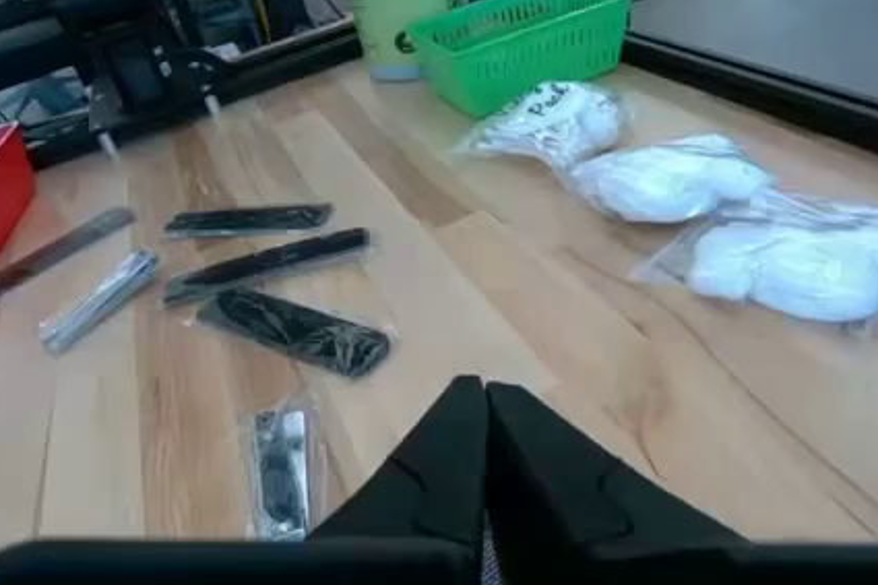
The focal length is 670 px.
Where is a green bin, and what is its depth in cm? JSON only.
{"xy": [540, 34], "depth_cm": 48.3}
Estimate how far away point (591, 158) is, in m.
0.419
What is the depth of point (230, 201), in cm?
49.0
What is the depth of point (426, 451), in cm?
7.6
